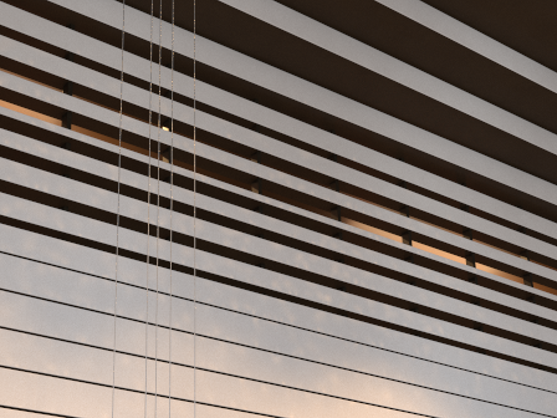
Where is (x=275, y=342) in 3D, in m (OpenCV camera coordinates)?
(-0.02, 0.72, 5.87)

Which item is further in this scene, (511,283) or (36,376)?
(511,283)

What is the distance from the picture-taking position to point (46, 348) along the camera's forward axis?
501 cm

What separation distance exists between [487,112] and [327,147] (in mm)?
1213

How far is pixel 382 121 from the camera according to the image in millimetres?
7076

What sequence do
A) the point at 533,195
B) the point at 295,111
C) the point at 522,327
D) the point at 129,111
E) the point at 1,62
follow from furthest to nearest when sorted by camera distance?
1. the point at 533,195
2. the point at 522,327
3. the point at 295,111
4. the point at 129,111
5. the point at 1,62

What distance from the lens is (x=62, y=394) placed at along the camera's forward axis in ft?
16.3

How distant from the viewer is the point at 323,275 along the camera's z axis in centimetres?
630

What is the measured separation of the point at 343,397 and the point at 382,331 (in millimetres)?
569

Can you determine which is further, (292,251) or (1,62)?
(292,251)

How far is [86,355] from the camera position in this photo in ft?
16.8

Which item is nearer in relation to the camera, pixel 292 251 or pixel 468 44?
pixel 292 251

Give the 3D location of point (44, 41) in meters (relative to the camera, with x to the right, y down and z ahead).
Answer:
(-1.19, -0.84, 5.83)

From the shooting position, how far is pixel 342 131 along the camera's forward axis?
22.9 feet

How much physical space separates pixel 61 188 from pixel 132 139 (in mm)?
694

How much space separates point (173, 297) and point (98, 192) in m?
0.63

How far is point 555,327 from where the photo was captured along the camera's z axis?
7.67 metres

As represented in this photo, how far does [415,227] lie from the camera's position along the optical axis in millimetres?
7064

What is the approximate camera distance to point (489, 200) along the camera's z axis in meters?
7.68

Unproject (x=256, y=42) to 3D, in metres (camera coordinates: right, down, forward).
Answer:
(-0.12, -0.94, 6.47)

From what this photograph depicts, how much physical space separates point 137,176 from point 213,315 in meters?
0.81

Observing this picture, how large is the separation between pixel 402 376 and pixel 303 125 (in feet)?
5.40

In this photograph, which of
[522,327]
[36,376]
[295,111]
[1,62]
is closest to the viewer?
[36,376]
